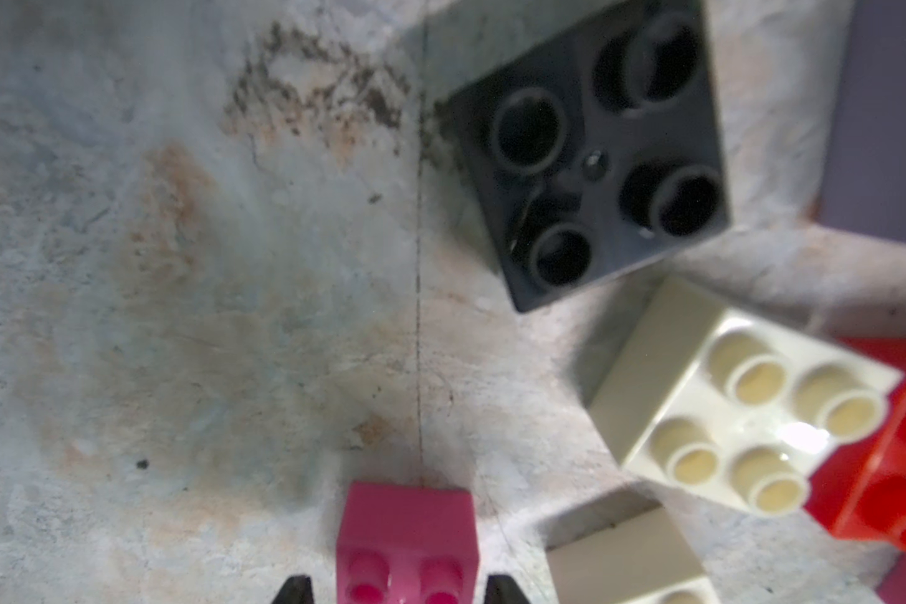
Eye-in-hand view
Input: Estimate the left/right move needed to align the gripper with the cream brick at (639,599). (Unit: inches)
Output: Right by 2.1 in
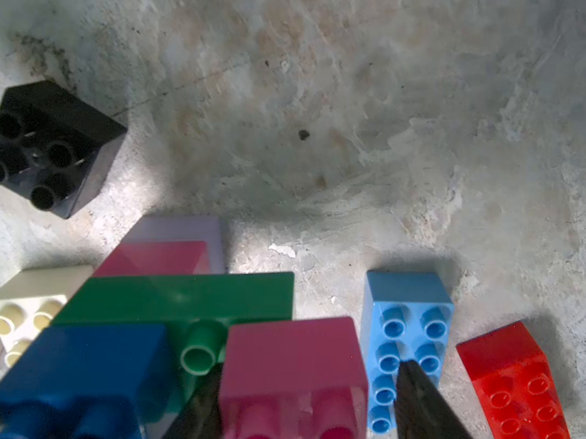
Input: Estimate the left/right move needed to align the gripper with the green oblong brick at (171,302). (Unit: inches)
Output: Left by 1.5 in
